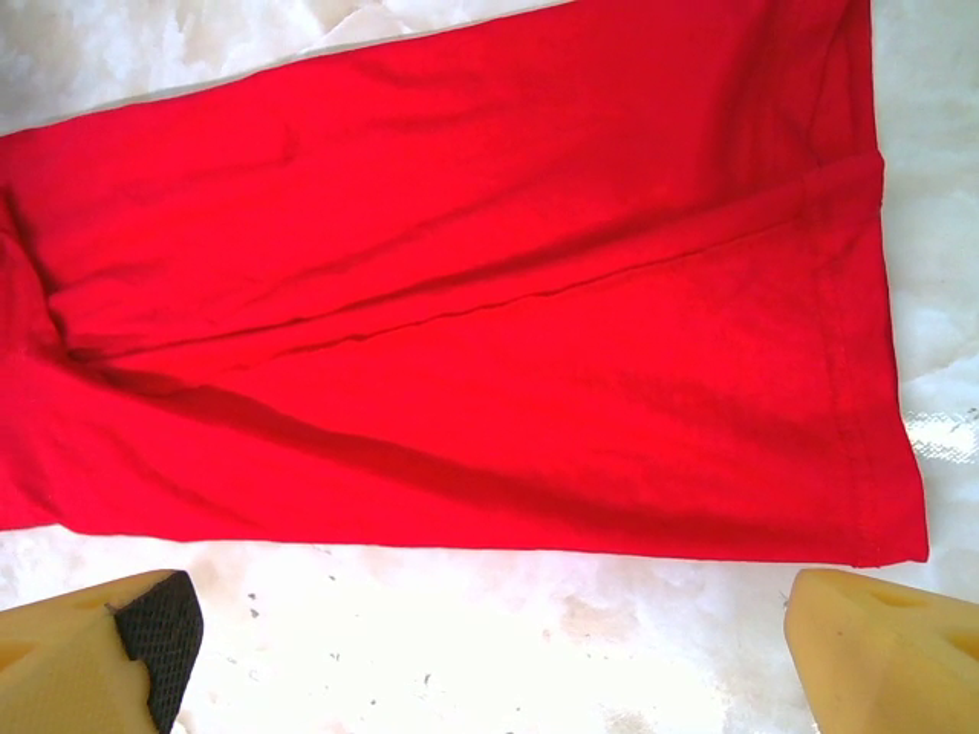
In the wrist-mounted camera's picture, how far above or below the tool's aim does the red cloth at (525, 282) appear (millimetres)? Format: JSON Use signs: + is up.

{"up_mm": 2}

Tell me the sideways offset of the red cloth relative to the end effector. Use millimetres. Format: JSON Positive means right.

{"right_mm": 14}

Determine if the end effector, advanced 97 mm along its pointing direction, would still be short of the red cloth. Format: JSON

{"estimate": true}

